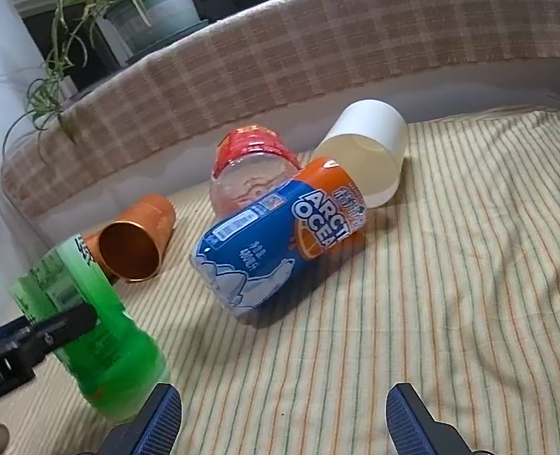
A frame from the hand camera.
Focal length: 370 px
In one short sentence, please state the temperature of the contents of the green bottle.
The temperature of the contents cannot be determined from the photo.
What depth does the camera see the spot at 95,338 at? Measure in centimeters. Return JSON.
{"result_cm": 19.2}
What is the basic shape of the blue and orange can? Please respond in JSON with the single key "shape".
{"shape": "cylinder"}
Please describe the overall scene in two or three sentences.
Several containers, including a blue and orange can, a green bottle and a white cup, lie on a striped fabric surface. Behind them is a raised edge covered with checked fabric, and a green plant hangs at the upper left. Dark gripper fingers are visible at the bottom of the view.
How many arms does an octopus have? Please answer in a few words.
Eight arms.
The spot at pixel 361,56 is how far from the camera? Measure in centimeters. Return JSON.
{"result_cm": 39.4}
